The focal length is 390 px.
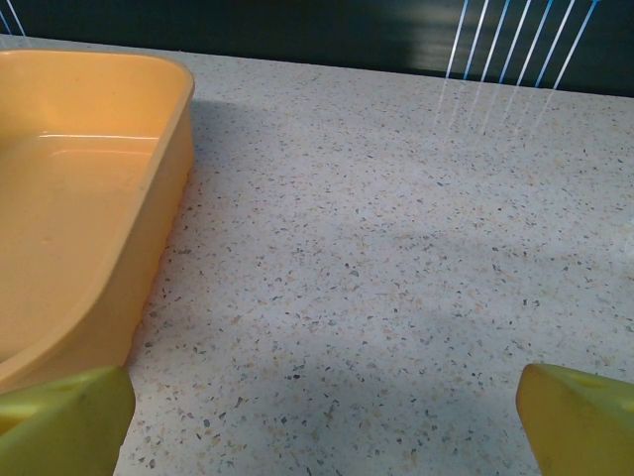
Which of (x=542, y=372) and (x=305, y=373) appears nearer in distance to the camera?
(x=542, y=372)

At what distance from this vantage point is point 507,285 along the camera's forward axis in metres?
0.219

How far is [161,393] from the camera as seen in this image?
173mm

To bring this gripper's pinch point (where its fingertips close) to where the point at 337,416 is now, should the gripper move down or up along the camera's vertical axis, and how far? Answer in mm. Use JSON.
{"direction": "down", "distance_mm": 41}

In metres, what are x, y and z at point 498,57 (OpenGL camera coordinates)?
(0.182, 0.187, -0.389)

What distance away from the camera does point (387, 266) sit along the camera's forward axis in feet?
0.743

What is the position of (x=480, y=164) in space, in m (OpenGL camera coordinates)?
(0.126, 0.060, -0.300)

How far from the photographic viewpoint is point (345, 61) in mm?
421

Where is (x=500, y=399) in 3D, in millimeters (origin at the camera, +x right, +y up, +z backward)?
(83, -71, -174)

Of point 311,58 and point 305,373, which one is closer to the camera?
point 305,373

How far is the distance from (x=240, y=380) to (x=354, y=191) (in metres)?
0.150

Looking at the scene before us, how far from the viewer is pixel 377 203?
0.868ft

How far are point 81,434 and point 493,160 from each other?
12.21 inches

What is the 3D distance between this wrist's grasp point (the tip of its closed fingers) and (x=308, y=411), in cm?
8.6

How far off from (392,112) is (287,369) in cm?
25.7

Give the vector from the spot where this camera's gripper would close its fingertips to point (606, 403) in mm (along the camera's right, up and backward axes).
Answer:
(51, 5, 23)

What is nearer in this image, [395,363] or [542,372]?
[542,372]

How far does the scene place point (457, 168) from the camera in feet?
0.967

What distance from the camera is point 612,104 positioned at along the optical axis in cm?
37.1

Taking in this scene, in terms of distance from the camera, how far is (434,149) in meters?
0.311

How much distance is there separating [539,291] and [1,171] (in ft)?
1.158

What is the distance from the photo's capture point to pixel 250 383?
17.7 cm

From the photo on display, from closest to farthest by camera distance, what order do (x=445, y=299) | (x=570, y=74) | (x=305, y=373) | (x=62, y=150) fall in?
(x=305, y=373) < (x=445, y=299) < (x=62, y=150) < (x=570, y=74)

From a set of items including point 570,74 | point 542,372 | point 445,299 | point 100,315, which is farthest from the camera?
point 570,74

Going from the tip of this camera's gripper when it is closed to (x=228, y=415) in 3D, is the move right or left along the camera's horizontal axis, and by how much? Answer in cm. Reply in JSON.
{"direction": "left", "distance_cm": 4.0}

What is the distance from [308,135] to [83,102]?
0.556 feet

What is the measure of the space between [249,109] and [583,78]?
337mm
